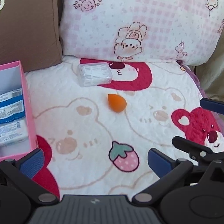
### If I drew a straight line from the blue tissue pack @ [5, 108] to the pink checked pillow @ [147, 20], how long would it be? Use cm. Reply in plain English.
Around 45.5 centimeters, point to point.

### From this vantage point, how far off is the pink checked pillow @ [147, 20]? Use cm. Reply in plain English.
Estimated at 42.2 centimeters.

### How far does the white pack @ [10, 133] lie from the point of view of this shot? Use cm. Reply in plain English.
Somewhere near 30.8 centimeters.

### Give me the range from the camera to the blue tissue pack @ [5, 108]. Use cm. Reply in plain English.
About 33.4 centimeters.

